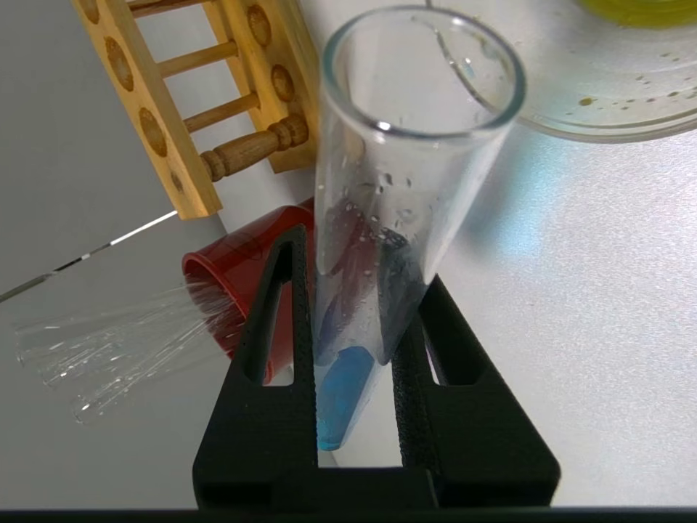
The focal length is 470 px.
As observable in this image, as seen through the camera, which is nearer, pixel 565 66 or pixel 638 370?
pixel 565 66

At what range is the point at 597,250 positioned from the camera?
17.5cm

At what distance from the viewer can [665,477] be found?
20.4 centimetres

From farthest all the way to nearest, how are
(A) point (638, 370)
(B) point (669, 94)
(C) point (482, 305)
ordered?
(C) point (482, 305) > (A) point (638, 370) > (B) point (669, 94)

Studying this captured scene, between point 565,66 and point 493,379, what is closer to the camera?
point 493,379

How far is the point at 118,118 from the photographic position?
0.37 meters

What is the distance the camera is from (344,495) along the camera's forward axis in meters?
0.06

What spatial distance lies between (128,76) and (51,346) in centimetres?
25.9

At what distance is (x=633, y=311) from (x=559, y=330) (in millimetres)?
34

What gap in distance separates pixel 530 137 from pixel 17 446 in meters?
0.41

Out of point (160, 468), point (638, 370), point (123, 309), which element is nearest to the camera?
point (638, 370)

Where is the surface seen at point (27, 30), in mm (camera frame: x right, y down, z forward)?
(-242, -175, 328)

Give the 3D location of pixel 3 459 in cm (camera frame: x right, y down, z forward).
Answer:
(-26.6, 15.3, 33.7)

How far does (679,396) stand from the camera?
18.1cm

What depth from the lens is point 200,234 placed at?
0.42 meters

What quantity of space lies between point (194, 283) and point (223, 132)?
13.0 centimetres

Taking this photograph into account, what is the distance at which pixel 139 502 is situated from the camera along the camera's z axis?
404mm

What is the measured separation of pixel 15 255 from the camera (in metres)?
0.33

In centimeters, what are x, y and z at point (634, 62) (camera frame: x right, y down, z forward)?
(7.5, -5.2, 12.9)

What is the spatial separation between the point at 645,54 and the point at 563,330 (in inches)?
4.44

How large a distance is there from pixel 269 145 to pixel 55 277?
24.2cm

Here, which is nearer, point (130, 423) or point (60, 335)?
point (60, 335)

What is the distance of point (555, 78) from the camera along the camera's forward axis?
0.14m
